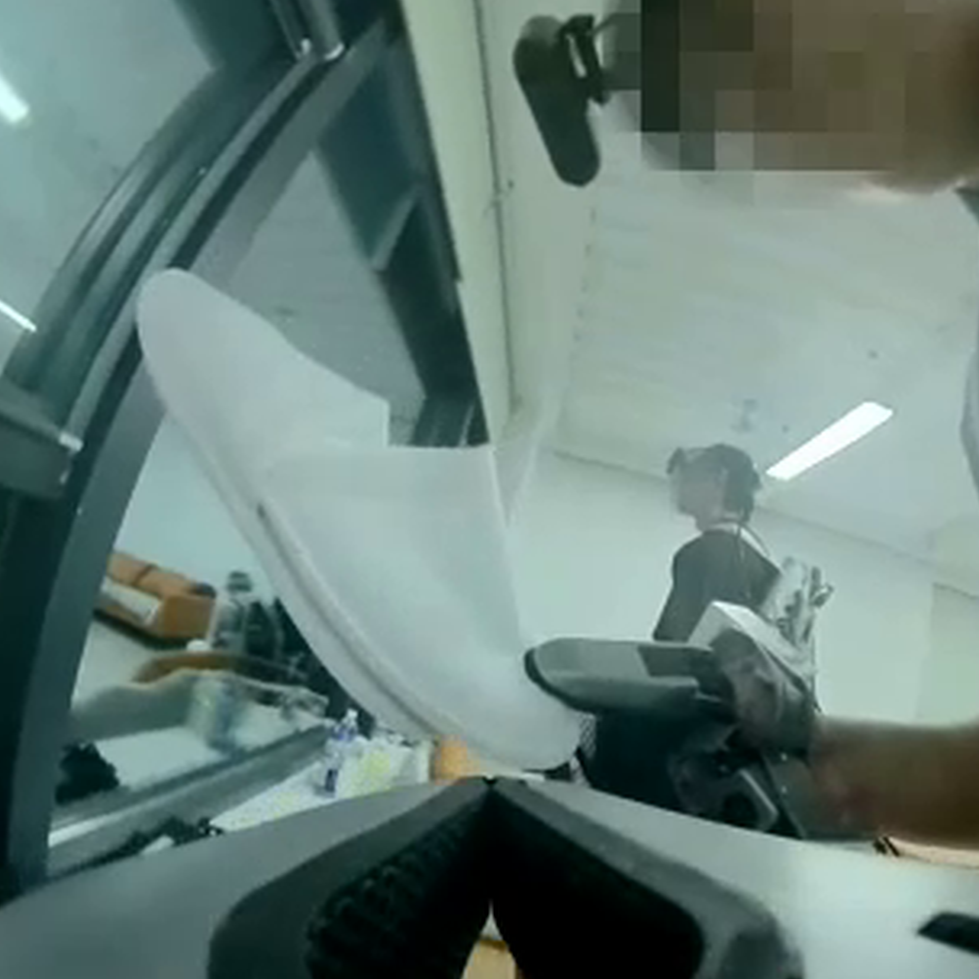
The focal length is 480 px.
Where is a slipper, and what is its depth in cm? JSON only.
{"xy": [375, 536], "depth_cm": 18.6}
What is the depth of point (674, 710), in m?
0.219
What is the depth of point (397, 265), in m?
1.559
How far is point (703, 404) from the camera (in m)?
3.070
